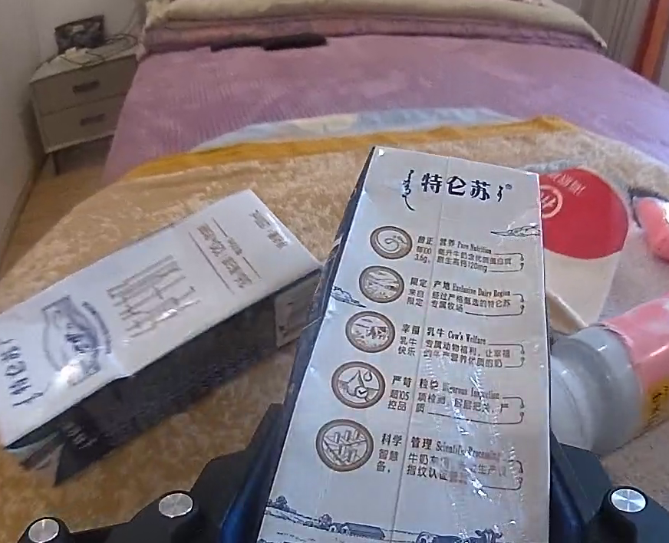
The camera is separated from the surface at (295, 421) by 91 mm.
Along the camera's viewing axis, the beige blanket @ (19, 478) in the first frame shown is 141 mm out.
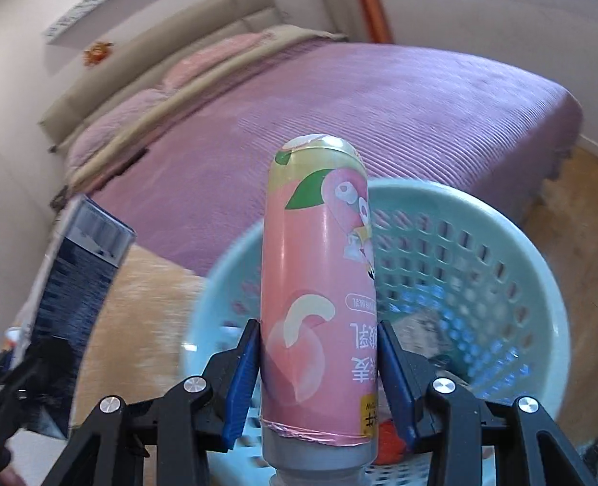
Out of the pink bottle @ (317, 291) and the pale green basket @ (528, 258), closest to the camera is the pink bottle.
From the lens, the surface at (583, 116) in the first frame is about 953 mm away.
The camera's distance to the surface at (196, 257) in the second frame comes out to 558 mm.
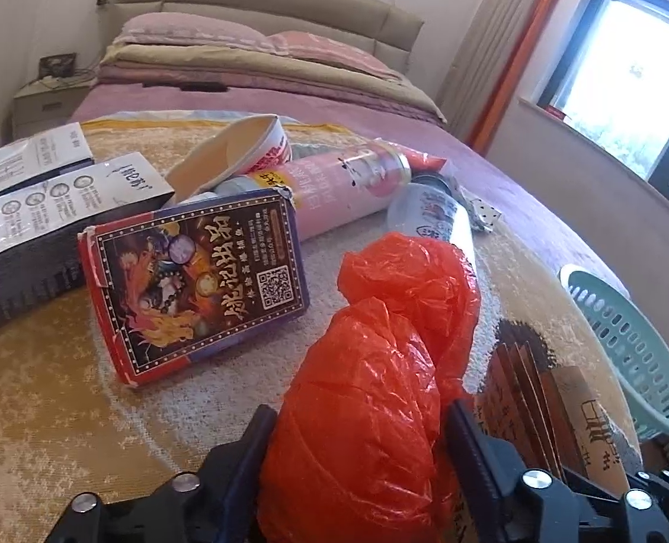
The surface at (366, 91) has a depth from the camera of 1628 mm.
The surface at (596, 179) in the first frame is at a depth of 209 mm.
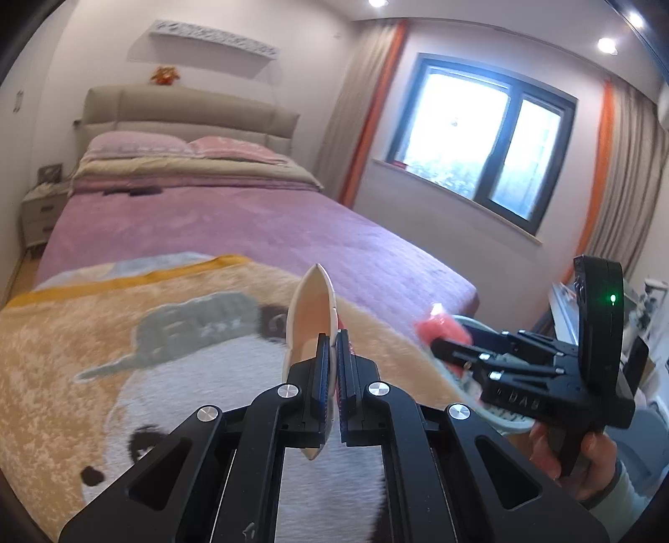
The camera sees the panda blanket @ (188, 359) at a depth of 189 mm.
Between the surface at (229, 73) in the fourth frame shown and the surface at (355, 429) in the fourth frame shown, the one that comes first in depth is the surface at (355, 429) in the fourth frame shown.
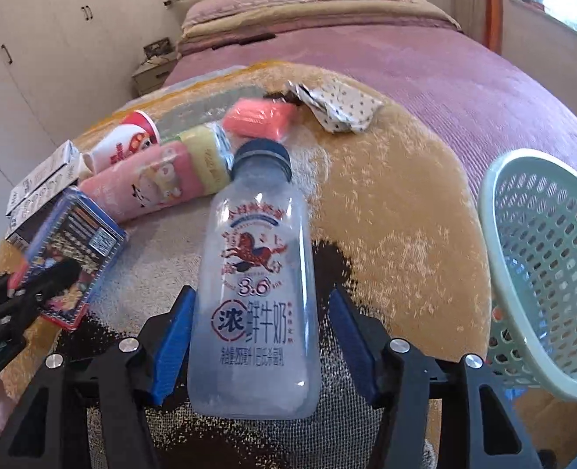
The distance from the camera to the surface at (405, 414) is 53 mm.
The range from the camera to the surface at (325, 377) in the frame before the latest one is 87 mm.
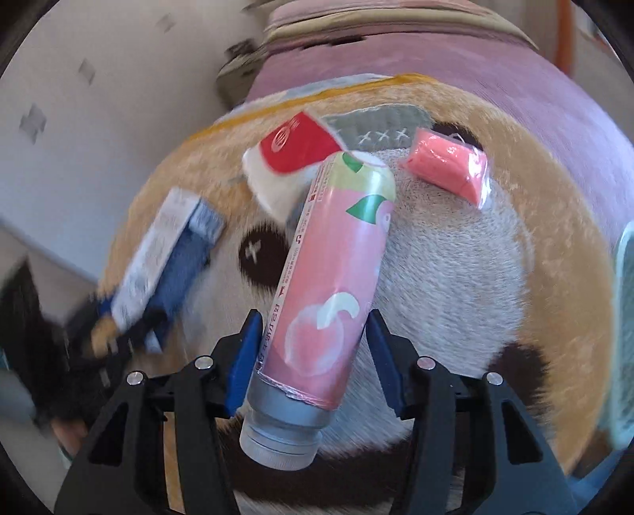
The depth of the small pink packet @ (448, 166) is 139 mm.
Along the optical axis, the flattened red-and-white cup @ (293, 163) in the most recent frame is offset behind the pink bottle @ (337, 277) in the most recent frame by 59 mm.
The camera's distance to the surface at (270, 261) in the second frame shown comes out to 117 mm.
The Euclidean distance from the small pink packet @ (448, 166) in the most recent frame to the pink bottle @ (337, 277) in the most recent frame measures 111 mm.
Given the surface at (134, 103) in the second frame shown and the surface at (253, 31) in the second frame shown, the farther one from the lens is the surface at (253, 31) in the second frame shown.
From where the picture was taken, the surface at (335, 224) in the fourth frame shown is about 1341 mm away.
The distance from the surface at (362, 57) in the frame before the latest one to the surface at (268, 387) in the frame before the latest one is 1030 mm.
